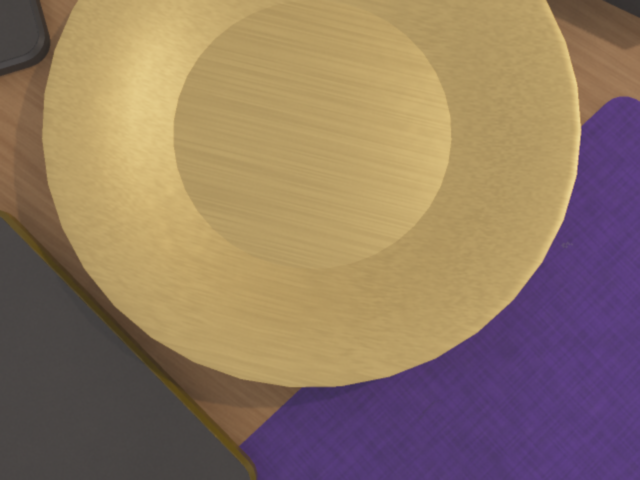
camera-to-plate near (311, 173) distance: 22.3 centimetres
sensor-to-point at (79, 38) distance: 21.0 centimetres
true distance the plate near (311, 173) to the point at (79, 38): 10.3 centimetres
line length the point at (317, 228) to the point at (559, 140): 9.8 centimetres
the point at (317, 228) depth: 22.0 centimetres
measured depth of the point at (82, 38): 21.1 centimetres
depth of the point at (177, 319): 19.8 centimetres
